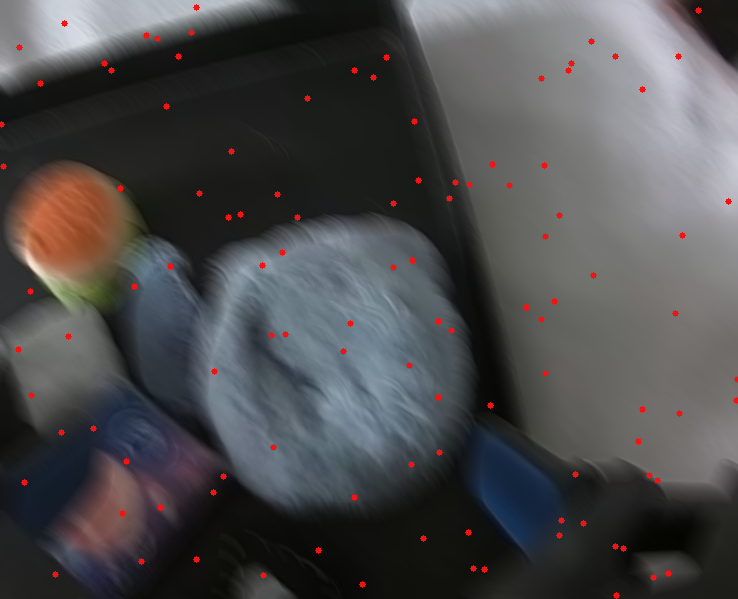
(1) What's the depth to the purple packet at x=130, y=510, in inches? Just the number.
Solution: 8.4
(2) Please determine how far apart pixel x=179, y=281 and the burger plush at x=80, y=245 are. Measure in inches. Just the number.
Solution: 2.3
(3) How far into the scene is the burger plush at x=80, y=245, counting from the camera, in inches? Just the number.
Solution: 9.6
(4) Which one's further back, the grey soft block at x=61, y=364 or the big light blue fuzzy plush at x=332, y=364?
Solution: grey soft block
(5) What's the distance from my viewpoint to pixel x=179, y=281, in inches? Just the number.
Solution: 8.4
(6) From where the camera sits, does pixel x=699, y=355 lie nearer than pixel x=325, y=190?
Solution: Yes.
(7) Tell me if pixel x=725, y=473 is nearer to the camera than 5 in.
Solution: No.
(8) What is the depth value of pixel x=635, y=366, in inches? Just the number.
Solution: 9.0
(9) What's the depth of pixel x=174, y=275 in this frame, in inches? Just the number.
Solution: 8.5
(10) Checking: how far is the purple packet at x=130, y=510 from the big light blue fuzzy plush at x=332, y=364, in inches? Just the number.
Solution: 3.6
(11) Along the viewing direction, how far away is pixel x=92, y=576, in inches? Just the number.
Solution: 8.0
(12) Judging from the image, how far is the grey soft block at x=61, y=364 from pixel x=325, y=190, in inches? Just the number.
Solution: 4.9
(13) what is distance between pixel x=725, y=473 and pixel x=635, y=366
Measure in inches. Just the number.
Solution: 2.0
